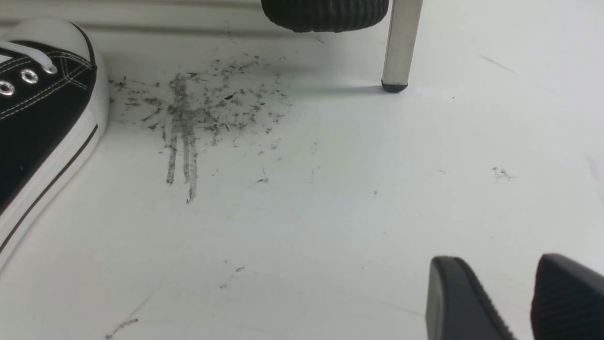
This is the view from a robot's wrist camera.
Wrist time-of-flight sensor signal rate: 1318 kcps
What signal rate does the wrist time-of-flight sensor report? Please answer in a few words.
1318 kcps
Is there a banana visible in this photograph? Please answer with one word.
No
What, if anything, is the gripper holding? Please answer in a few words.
Nothing; it is empty.
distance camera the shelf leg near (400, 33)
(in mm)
About 363 mm.
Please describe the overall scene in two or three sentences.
The view shows a pale, smooth floor marked with dark smudges and scattered specks. A black shoe with white trim and metal eyelets is partly visible at the left, while a light-coloured leg with a dark foot and a dark, ribbed object appear at the top. Two dark gripper fingers are visible at the lower right.
